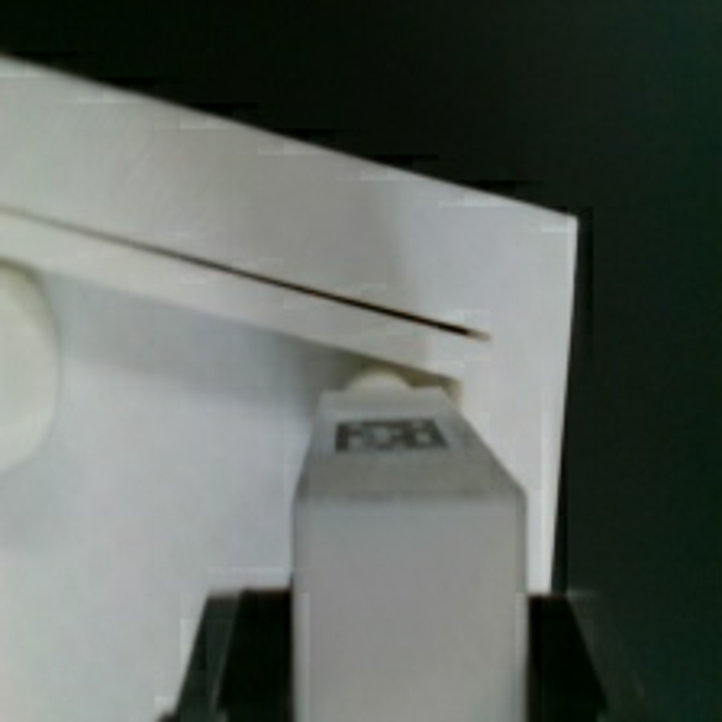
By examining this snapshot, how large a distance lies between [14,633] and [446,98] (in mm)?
165

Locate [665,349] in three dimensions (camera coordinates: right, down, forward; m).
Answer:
(0.095, -0.001, 0.162)

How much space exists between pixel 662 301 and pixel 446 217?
0.079 meters

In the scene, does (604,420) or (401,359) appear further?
(604,420)

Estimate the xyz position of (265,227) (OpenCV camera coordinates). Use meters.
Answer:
(-0.026, -0.019, 0.132)

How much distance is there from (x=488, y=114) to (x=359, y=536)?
0.116m

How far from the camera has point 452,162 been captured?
0.159 meters

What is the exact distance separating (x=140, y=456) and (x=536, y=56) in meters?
0.141

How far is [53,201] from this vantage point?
5.20 inches

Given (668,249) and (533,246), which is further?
(668,249)

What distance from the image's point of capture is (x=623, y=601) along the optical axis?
16.4cm

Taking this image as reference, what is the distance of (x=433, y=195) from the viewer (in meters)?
0.133

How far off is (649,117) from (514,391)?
0.073 m

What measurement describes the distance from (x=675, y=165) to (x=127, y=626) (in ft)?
0.623

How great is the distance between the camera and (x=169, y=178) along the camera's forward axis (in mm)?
132

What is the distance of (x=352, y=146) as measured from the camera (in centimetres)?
15.9

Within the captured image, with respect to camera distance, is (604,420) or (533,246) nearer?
(533,246)

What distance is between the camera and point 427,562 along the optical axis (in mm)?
65

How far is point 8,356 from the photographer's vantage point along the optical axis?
0.441 feet

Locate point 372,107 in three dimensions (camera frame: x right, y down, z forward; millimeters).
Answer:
(2, -43, 158)

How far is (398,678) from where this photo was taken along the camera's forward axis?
0.066 meters
